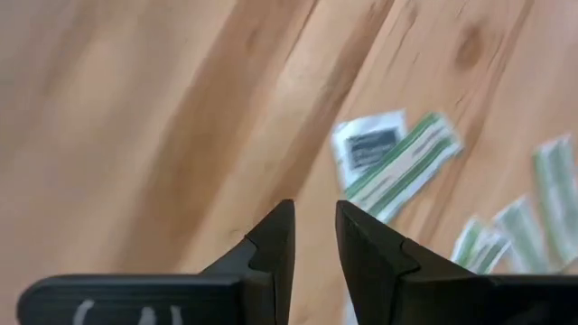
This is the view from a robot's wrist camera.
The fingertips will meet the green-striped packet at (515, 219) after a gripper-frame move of sixteen centimetres to the right, six centimetres down and nine centimetres forward.
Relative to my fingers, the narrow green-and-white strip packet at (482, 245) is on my right.
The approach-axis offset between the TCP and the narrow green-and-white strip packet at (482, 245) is eight centimetres.
